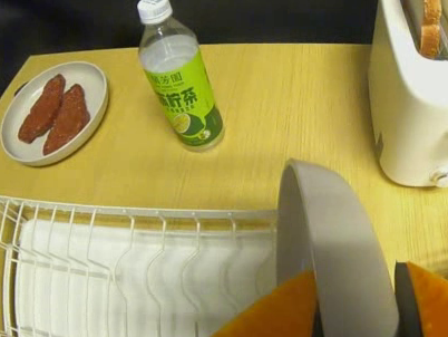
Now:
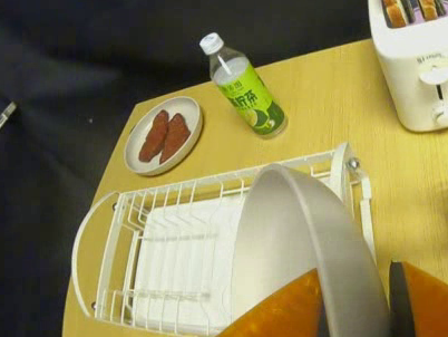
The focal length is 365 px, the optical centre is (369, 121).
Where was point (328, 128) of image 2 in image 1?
[278, 153]
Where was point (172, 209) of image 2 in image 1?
[60, 227]
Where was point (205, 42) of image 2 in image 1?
[146, 5]
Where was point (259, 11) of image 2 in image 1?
out of view
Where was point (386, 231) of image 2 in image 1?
hidden
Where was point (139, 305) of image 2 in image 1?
out of view
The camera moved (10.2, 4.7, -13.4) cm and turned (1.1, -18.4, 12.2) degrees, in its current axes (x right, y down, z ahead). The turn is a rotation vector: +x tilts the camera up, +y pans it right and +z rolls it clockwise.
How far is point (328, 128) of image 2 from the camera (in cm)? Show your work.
In image 1: (278, 153)
Lens distortion: too large to triangulate
Estimated depth: about 55.3 cm
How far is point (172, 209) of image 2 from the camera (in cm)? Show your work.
In image 1: (60, 227)
Lens distortion: too large to triangulate
Estimated depth: about 50.9 cm
